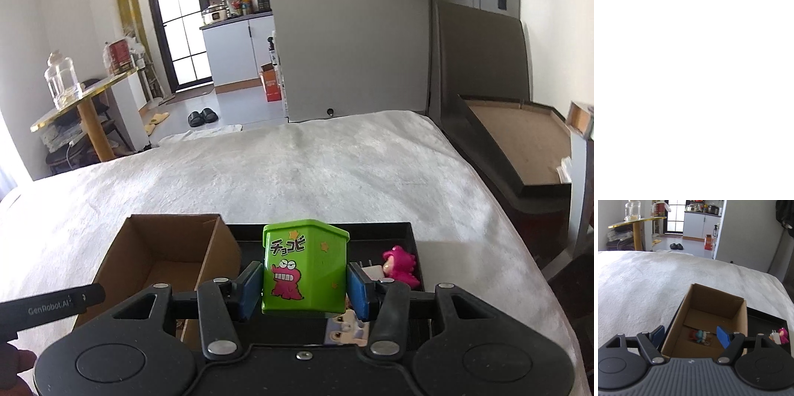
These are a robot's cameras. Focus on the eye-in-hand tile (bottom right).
Find the distance between the surface at (714,212) and the camera. Report lengths in m. Return JSON. -> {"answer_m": 2.112}
Who is nearer to the camera, the white plug adapter at (774,336) or the open brown cardboard box at (745,320)? Return JSON. -> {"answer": "open brown cardboard box"}
what is distance of the surface at (657,274) to the camera
Report lengths in m. Return JSON. -> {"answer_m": 0.506}
Check which of the surface at (750,225) and the surface at (696,298) is farther from the camera. Return JSON. -> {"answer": "surface at (750,225)"}
